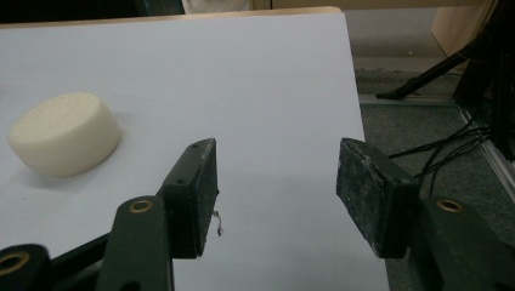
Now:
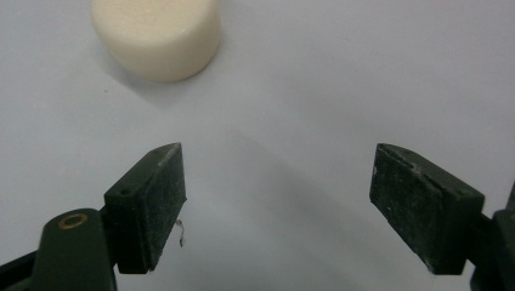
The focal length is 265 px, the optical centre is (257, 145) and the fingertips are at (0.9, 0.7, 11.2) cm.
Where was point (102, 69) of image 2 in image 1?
[23, 186]
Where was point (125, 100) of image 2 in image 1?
[42, 197]
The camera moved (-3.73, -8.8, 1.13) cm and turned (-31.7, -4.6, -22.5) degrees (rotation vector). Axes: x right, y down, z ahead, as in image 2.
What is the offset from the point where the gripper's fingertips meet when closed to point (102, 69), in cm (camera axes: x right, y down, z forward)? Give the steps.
In image 1: (23, 186)
Lens distortion: small
Without the rotation = (23, 186) rotated by (31.7, 4.6, 22.5) degrees = (55, -64)
Shift in y = -64 − 69 = -133 px
Pixels from centre = -64 − 145 = -209 px
Depth = (focal length × move down − pixels from centre × move ahead) ÷ shift = (265 × (-8.8) − (-209) × 1.13) ÷ (-133) = (-2332 − (-236.17)) ÷ (-133) = -2095.83 ÷ (-133) = 15.8 cm
Right of the camera = (x − centre x) × depth ÷ focal length = (102 − 257) × 15.8 ÷ 265 = -9.2 cm
Down from the camera = (y − centre y) × depth ÷ focal length = (69 − 145) × 15.8 ÷ 265 = -4.5 cm
From the fingertips = (right, down, depth) − fingertips = (-9.2, -4.5, 15.8) − (0.9, 0.7, 11.2) = (-10.1, -5.2, 4.6) cm
Between the fingers? no
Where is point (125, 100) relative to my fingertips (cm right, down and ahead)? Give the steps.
In image 1: (42, 197)
Lens distortion: small
Without the rotation = (42, 197) rotated by (31.7, 4.6, 22.5) degrees = (75, -42)
Shift in y = -42 − 100 = -142 px
Pixels from centre = -42 − 145 = -187 px
Depth = (focal length × move down − pixels from centre × move ahead) ÷ shift = (265 × (-8.8) − (-187) × 1.13) ÷ (-142) = (-2332 − (-211.31)) ÷ (-142) = -2120.69 ÷ (-142) = 14.9 cm
Right of the camera = (x − centre x) × depth ÷ focal length = (125 − 257) × 14.9 ÷ 265 = -7.4 cm
Down from the camera = (y − centre y) × depth ÷ focal length = (100 − 145) × 14.9 ÷ 265 = -2.5 cm
From the fingertips = (right, down, depth) − fingertips = (-7.4, -2.5, 14.9) − (0.9, 0.7, 11.2) = (-8.3, -3.2, 3.7) cm
Between the fingers? no
